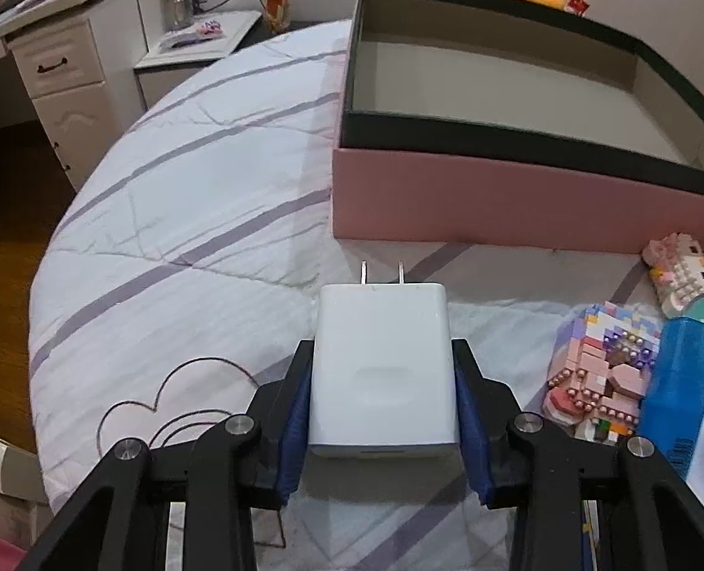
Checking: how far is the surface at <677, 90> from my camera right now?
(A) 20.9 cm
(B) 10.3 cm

(A)

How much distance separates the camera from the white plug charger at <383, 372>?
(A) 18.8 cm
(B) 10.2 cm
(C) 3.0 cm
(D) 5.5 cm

(B)

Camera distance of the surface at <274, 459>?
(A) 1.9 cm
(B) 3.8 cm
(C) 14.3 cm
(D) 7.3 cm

(D)

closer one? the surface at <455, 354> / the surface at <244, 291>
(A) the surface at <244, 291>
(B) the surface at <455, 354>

(B)

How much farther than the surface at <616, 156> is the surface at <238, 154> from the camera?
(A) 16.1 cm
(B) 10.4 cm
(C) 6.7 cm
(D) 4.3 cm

(C)

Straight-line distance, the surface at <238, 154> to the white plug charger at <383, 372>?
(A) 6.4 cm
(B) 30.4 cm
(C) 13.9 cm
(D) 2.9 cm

(C)

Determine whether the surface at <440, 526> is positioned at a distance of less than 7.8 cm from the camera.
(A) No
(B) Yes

(A)

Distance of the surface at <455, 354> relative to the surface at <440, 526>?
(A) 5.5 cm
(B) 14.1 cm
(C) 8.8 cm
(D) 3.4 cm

(A)

